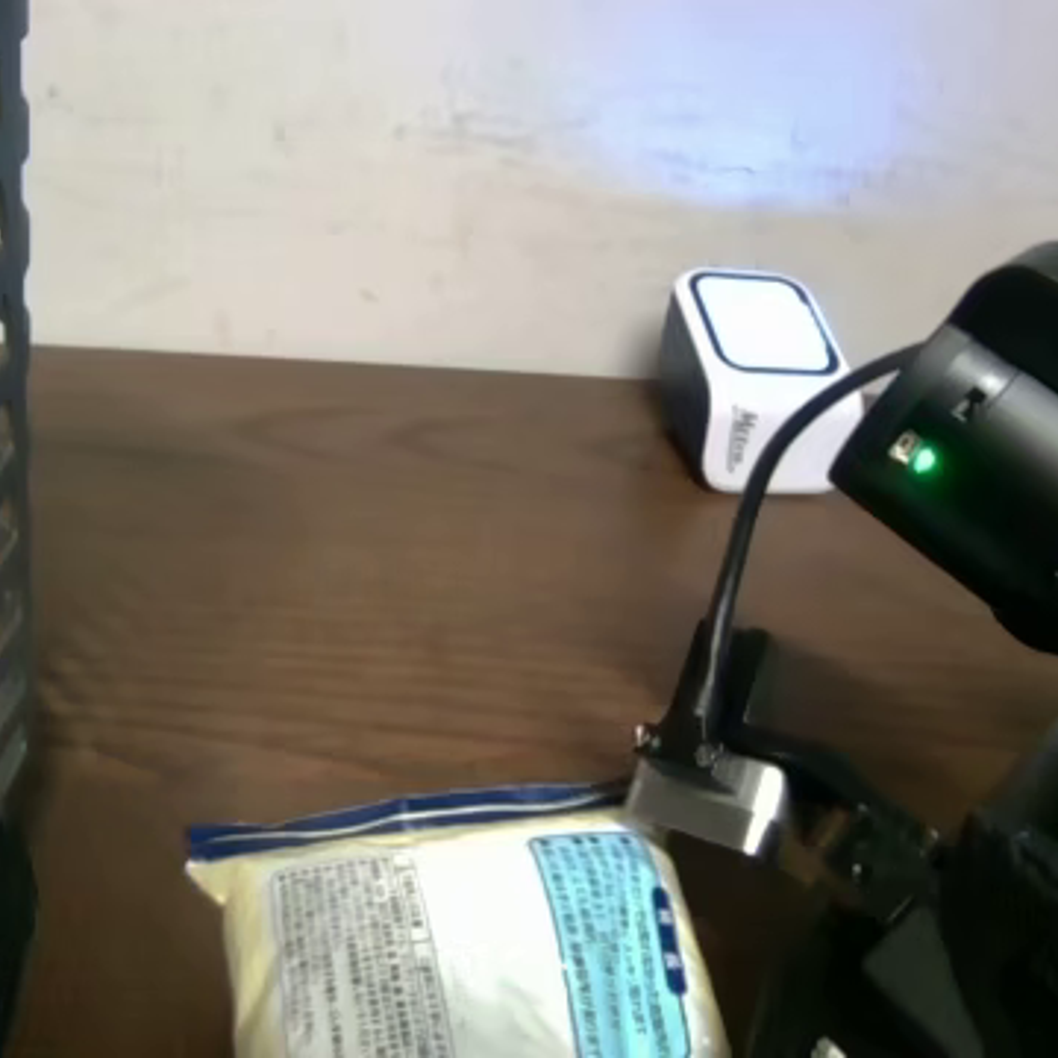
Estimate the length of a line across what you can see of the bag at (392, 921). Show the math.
Actual size ≈ 11.9 cm
Edges: (224, 921), (689, 921)
Size in pixels = 689 − 224 = 465 px
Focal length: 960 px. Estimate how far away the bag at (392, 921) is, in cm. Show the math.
Distance from the camera = focal length × actual size / size in pixels = 960 × 11.9 / 465 = 24.6 cm
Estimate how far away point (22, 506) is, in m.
0.229
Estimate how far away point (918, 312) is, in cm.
60.6
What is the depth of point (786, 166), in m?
0.549
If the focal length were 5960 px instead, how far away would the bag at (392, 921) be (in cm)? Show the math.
Distance from the camera = focal length × actual size / size in pixels = 5960 × 11.9 / 465 = 152.5 cm
